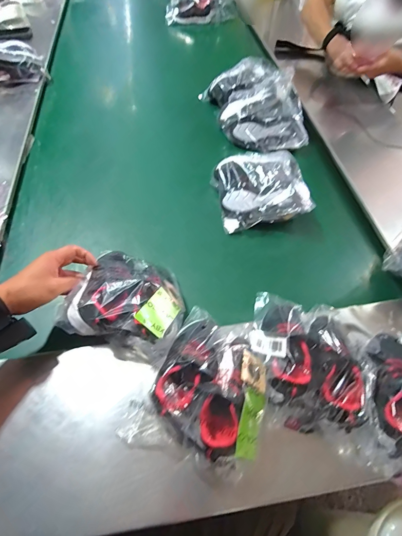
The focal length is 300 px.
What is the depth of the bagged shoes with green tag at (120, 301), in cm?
49.3
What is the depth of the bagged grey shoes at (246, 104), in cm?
83.8
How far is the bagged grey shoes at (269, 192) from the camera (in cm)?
66.3
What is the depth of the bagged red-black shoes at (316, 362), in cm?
43.5
